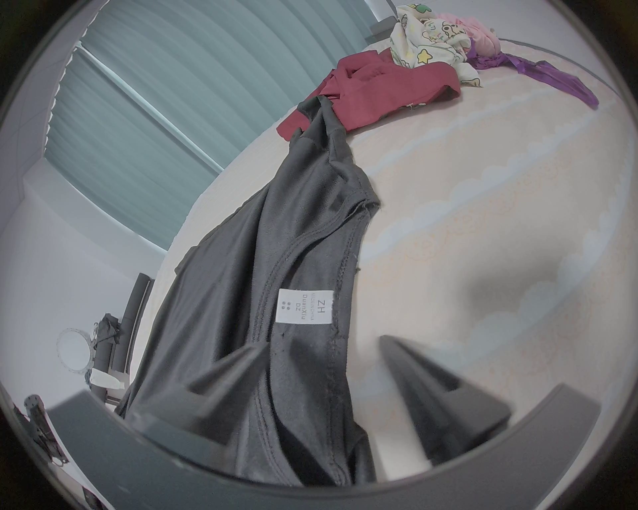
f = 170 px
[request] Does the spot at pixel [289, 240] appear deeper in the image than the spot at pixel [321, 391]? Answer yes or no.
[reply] yes
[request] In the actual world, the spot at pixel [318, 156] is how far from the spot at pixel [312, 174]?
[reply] 39 mm
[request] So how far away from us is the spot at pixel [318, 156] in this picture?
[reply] 186 mm
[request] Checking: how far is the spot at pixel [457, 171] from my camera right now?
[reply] 94 mm
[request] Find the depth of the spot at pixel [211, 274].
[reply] 213 mm
